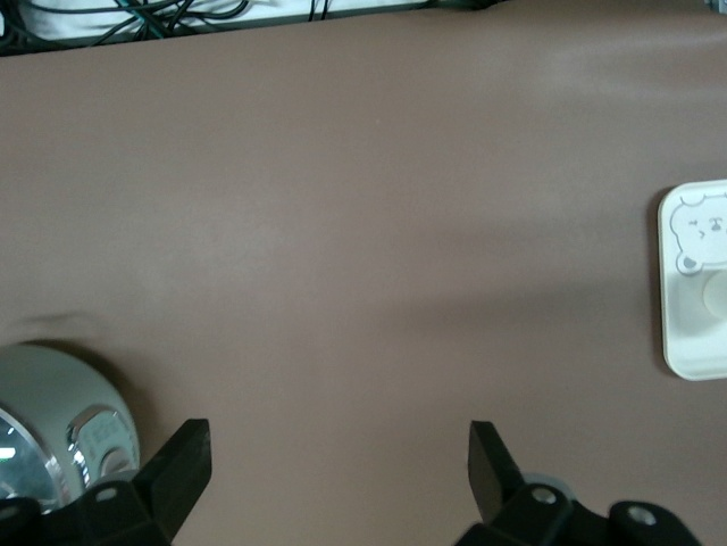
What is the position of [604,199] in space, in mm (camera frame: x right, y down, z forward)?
(268, -88, 493)

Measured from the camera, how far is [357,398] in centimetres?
51.0

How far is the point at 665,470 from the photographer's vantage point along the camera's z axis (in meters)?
0.52

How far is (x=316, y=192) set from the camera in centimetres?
49.3

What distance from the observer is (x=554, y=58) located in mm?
482

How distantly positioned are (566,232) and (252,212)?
0.35m

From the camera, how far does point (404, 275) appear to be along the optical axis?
19.67 inches

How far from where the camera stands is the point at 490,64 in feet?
1.58

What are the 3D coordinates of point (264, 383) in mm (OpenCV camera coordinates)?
(-119, 123, 509)

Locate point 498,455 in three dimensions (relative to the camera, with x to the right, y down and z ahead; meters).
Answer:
(0.037, 0.050, 0.123)

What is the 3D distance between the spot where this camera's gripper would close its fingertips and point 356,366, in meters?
0.35

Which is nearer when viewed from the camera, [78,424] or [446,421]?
[78,424]

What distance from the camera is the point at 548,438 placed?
0.51 meters

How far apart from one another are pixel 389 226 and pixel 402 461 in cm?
27.4

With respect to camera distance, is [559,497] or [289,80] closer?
[559,497]

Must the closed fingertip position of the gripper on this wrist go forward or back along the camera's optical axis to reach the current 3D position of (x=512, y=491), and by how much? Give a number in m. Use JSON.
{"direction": "back", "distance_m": 0.054}

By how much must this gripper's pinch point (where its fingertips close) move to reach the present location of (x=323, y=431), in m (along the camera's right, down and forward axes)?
(-0.041, 0.117, 0.349)

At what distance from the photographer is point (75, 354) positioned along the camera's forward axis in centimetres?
50.7

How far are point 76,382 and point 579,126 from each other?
60.4 cm

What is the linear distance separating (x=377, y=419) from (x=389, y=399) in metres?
0.03

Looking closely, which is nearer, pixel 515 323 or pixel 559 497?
pixel 559 497

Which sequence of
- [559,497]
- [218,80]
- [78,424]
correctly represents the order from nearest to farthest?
[559,497], [78,424], [218,80]

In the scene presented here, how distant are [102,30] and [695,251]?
714 millimetres

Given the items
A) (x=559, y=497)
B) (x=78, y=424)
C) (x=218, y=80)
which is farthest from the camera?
(x=218, y=80)

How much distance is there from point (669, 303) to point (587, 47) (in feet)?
0.99

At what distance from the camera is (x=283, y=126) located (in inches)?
19.20

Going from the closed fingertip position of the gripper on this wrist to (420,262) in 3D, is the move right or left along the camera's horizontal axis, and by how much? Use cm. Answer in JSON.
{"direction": "right", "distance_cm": 7.1}
